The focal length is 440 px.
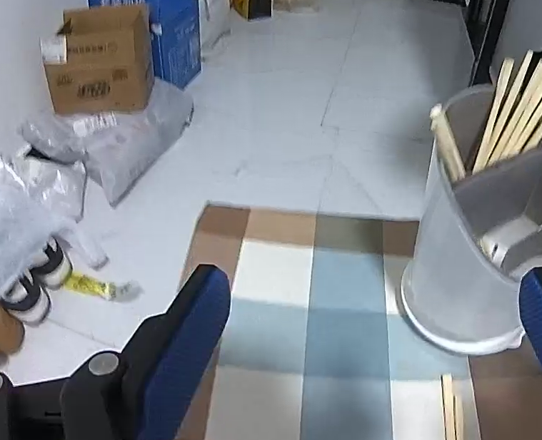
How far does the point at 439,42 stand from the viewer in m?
1.711

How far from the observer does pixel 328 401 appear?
0.977 feet

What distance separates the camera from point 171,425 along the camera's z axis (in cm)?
8.1

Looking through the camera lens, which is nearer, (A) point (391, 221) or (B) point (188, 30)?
(A) point (391, 221)

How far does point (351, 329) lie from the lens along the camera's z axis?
339mm

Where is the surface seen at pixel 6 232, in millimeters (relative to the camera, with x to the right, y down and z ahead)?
(-538, 42, 772)

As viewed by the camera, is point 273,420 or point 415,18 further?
point 415,18

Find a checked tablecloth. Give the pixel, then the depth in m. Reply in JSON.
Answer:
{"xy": [345, 396], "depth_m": 0.300}

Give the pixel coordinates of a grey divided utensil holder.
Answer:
(481, 246)

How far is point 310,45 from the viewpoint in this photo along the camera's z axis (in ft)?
5.351

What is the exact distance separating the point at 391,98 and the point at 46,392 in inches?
56.51

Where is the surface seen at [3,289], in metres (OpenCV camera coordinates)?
(-0.502, 0.142, 0.702)

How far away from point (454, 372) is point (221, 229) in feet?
0.785

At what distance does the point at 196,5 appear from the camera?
1.270 meters

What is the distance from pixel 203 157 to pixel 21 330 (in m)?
0.644

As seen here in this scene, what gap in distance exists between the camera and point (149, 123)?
3.548ft

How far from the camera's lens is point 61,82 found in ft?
3.251

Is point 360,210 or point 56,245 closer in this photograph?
point 56,245

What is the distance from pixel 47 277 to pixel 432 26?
189.6 cm
